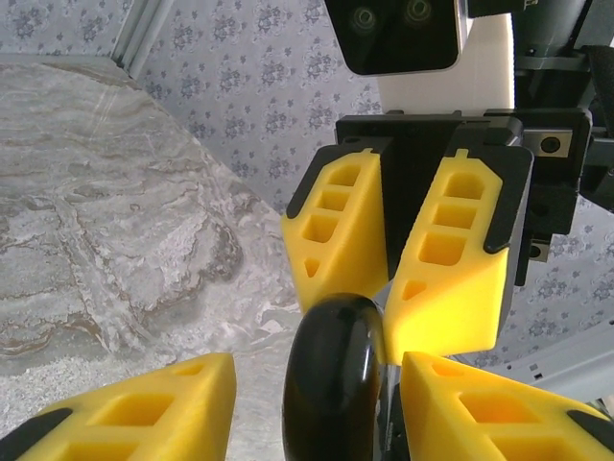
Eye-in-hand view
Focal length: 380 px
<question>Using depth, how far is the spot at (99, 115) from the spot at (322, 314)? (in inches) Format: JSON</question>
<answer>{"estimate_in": 23.4}</answer>
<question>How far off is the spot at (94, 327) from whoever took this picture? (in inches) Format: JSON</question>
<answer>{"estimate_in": 13.8}</answer>
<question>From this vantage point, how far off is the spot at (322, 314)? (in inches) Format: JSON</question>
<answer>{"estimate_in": 3.4}</answer>
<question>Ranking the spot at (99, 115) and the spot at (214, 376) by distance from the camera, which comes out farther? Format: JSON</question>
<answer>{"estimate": "spot at (99, 115)"}</answer>
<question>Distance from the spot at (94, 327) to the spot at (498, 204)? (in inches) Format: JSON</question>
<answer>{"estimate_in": 14.5}</answer>
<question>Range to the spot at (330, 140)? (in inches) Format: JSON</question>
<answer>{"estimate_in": 27.3}</answer>
